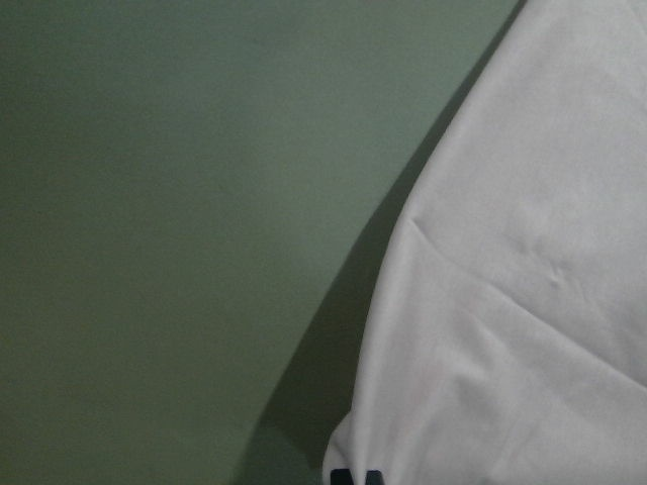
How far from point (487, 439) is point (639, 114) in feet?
0.54

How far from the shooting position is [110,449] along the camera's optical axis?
0.18m

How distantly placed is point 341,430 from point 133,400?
81 millimetres

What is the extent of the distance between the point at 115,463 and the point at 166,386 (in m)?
0.03

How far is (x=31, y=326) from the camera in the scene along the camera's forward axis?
0.594 ft

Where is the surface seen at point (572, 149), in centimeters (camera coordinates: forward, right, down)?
(21.3, 11.3, -4.4)

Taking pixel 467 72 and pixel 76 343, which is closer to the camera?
pixel 76 343

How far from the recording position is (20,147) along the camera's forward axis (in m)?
0.19

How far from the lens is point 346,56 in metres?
0.21

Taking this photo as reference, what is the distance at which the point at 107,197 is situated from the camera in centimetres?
19.1

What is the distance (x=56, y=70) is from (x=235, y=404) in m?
0.16

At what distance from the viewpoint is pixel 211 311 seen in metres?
0.19

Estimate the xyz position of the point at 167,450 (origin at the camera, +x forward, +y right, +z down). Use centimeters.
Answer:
(18.0, -6.0, 7.8)

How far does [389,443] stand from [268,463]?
4.8 cm

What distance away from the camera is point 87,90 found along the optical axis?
19.6 cm

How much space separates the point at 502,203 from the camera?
207 mm

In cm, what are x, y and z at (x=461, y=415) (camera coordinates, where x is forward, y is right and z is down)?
(19.1, 5.6, 6.9)

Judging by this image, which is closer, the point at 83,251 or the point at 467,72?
the point at 83,251

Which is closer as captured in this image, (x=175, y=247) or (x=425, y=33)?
(x=175, y=247)

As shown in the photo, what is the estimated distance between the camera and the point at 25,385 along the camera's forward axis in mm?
178

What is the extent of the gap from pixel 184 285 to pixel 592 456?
0.600 feet
